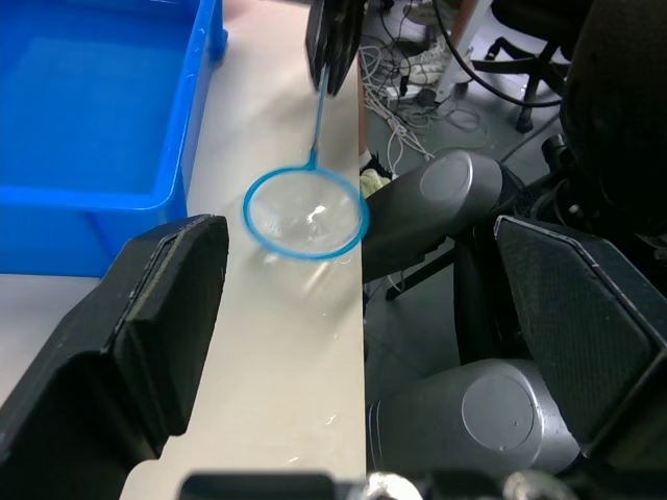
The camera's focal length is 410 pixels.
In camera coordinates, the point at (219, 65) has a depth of 383 millimeters.
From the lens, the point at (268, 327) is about 277 millimeters away.
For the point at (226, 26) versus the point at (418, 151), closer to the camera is the point at (226, 26).
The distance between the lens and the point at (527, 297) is 87 millimeters.
